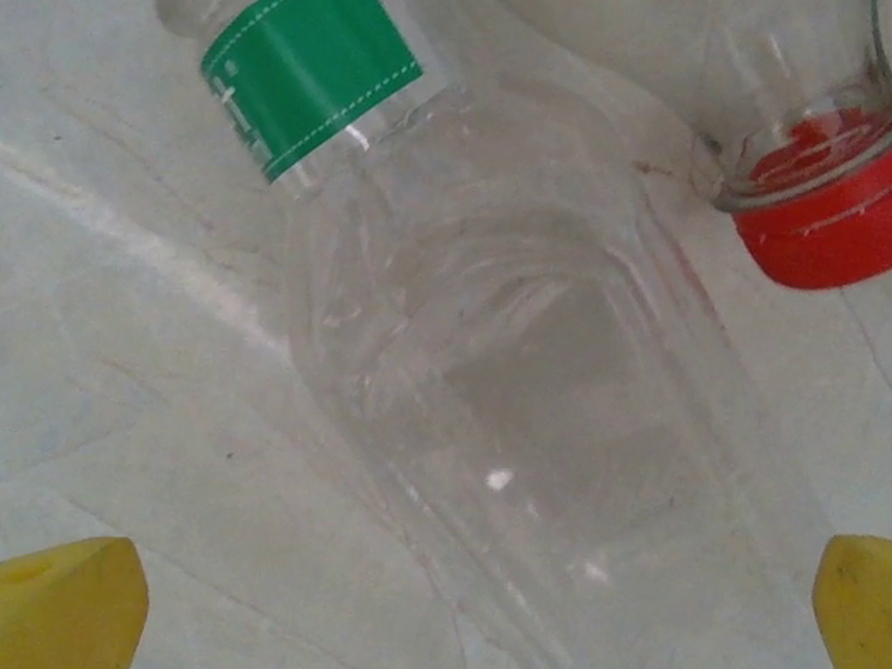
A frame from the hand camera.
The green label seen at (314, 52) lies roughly 72 millimeters from the fingertips.
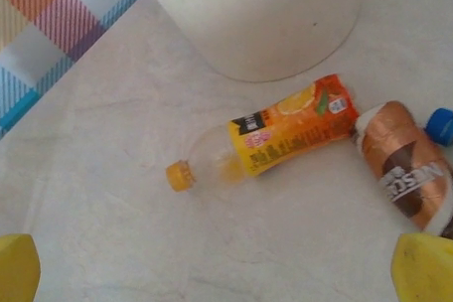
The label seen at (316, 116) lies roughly 292 millimeters from the fingertips.
